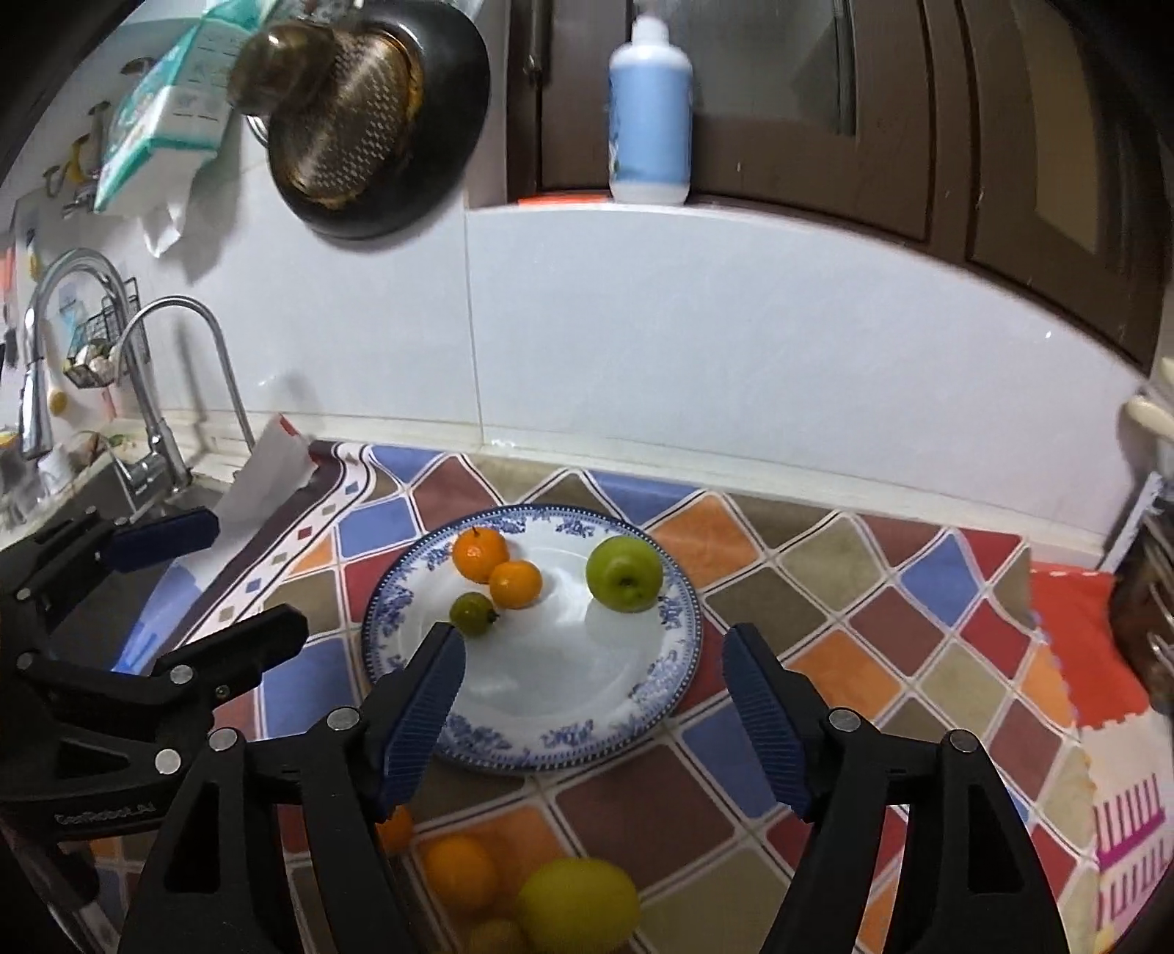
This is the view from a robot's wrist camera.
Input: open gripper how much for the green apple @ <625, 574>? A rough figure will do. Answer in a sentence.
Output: Edge to edge, the green apple @ <625, 574> spans 48 mm.
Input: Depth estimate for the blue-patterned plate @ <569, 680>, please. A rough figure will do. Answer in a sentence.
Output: The picture puts the blue-patterned plate @ <569, 680> at a depth of 249 mm.
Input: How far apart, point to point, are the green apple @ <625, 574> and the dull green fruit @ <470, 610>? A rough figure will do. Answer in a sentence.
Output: The distance separating the green apple @ <625, 574> and the dull green fruit @ <470, 610> is roughly 98 mm.
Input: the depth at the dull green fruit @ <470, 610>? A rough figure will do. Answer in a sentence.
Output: The range from the camera to the dull green fruit @ <470, 610> is 265 mm.
